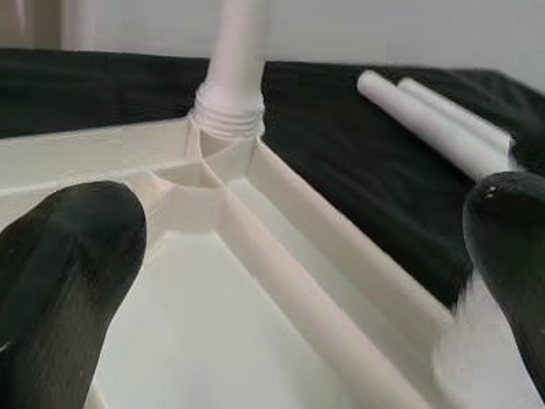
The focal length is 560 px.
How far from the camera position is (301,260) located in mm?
342

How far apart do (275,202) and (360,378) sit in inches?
5.57

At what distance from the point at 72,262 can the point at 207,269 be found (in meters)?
0.255

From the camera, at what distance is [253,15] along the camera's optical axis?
0.353 m

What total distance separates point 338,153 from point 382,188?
0.186 ft

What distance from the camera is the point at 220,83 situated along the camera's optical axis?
0.369m

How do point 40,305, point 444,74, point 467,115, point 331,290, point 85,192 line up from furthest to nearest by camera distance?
point 444,74 > point 467,115 > point 331,290 > point 85,192 > point 40,305

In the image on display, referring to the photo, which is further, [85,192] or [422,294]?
[422,294]

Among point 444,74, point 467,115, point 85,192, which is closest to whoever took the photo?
point 85,192

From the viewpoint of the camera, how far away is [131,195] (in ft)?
0.316

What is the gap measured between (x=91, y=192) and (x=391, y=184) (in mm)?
387

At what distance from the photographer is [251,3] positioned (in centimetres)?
34.9

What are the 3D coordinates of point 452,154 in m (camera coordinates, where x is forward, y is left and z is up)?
(0.499, -0.160, 0.045)

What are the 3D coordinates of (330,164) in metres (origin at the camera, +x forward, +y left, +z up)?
(0.464, -0.048, 0.034)

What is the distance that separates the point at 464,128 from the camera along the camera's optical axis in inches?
20.54

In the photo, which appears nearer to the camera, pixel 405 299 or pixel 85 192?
pixel 85 192

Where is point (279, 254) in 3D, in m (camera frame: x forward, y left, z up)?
(0.330, -0.004, -0.029)

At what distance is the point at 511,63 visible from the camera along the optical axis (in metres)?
0.839

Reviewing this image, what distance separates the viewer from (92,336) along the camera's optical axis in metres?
0.078

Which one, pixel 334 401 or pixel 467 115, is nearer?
pixel 334 401

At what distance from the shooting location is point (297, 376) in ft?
0.880

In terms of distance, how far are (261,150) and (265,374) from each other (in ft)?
0.568

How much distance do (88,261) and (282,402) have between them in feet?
0.657
